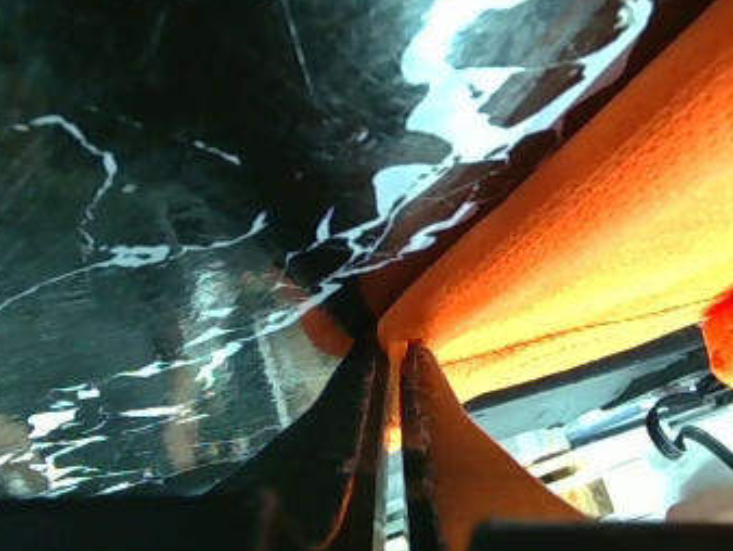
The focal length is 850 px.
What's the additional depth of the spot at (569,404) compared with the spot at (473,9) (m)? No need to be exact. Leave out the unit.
0.32

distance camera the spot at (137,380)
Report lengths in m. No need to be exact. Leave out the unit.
0.13

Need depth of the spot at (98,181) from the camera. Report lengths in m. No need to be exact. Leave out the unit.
0.07

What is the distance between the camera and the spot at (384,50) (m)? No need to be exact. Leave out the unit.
0.06

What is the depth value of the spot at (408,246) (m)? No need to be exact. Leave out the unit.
0.11

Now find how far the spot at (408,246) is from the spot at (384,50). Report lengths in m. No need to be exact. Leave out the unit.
0.05

